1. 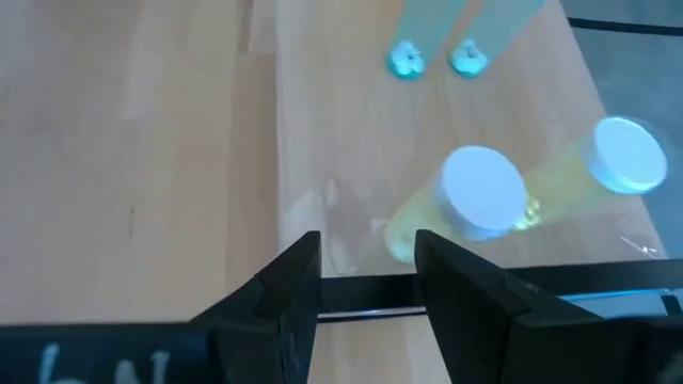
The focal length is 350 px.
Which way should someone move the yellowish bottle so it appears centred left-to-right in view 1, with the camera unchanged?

left

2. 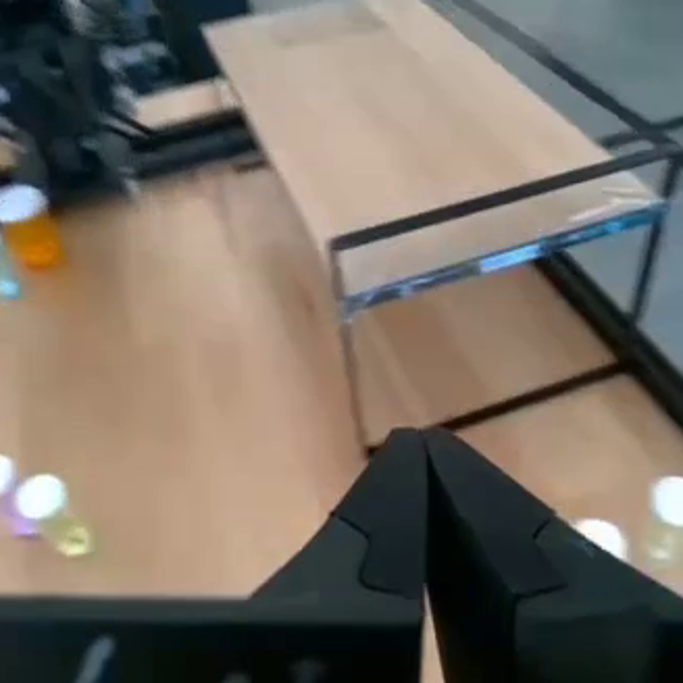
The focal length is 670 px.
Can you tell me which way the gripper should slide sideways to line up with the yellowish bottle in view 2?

left

